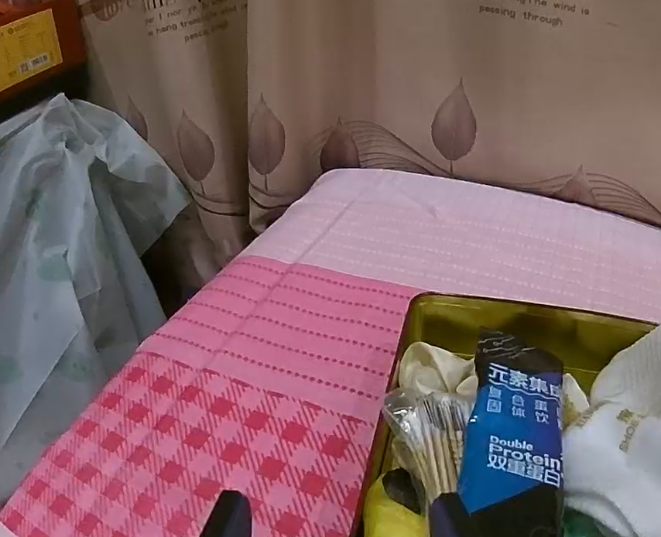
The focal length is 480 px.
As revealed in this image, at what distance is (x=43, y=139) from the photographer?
0.595 m

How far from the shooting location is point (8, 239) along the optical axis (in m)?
0.575

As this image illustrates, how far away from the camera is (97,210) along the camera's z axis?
70.2cm

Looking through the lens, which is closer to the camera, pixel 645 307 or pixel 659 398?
pixel 659 398

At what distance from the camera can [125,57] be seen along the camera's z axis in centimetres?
64.1

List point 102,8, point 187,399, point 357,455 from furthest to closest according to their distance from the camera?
1. point 102,8
2. point 187,399
3. point 357,455

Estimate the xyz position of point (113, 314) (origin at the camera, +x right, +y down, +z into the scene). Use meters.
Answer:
(-0.357, 0.063, 0.724)

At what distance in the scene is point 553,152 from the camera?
0.448 meters

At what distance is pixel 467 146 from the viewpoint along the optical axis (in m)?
0.497

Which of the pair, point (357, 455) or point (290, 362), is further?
point (290, 362)

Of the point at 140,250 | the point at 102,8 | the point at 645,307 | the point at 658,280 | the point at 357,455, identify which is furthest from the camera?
the point at 140,250

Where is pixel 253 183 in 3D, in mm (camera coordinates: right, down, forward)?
(-89, -101, 547)

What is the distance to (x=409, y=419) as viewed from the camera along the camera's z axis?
0.618 feet

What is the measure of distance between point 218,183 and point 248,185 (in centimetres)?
3.7

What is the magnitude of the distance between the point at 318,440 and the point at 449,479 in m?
0.106

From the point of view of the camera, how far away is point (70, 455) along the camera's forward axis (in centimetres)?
25.1

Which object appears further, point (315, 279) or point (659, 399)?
point (315, 279)

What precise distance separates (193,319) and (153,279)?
61.1 cm

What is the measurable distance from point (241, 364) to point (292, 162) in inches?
11.94

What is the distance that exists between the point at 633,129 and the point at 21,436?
2.825ft

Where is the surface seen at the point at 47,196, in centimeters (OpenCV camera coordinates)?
(-41.4, -12.8, 61.4)

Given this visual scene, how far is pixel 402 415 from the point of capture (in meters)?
0.191

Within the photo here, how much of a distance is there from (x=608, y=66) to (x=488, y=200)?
19.5 cm
